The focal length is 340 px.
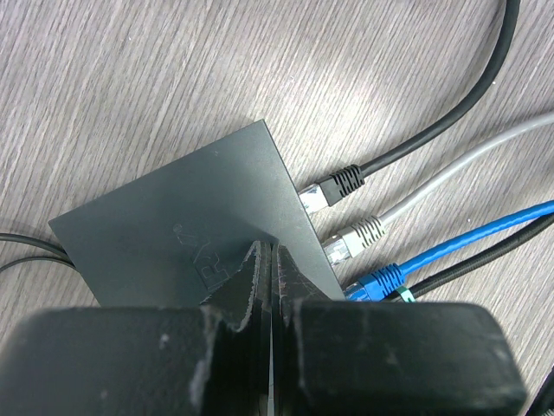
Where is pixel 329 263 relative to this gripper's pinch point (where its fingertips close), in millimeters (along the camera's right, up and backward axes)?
(28, -7, -11)

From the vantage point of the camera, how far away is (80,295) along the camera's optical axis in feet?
0.555

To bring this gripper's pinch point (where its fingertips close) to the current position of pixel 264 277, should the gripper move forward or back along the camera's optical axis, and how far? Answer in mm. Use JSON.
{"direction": "back", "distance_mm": 46}

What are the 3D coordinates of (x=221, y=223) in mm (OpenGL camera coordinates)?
(-25, -6, -149)

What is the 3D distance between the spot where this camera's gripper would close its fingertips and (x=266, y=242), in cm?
0.5

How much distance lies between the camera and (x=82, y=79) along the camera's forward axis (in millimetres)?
154

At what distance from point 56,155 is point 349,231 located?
144mm

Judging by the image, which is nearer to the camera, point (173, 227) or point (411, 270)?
point (173, 227)

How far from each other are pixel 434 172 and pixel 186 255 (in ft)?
0.455

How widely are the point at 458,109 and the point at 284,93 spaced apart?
0.087 m

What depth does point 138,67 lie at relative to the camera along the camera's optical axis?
0.515 feet

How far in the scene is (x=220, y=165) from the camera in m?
0.145

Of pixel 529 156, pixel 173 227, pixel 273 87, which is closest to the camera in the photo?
pixel 173 227

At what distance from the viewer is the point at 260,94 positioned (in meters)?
0.167

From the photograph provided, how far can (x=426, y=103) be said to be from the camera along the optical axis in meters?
0.180

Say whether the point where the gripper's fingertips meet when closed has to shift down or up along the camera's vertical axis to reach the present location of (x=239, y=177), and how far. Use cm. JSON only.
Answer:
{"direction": "up", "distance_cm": 3.2}

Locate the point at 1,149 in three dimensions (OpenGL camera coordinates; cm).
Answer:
(-12.7, 2.8, -15.4)

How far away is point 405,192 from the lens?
18.6cm

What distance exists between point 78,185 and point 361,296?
149 millimetres

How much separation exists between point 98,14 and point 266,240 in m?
0.127

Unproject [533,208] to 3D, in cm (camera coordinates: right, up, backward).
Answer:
(13.2, 0.1, -17.4)

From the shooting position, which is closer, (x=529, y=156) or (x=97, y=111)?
(x=97, y=111)

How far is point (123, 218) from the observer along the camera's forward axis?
0.143 meters

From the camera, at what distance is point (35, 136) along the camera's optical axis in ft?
0.509

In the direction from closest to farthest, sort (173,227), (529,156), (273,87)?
(173,227)
(273,87)
(529,156)

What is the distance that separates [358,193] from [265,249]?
71 millimetres

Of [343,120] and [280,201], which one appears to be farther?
[343,120]
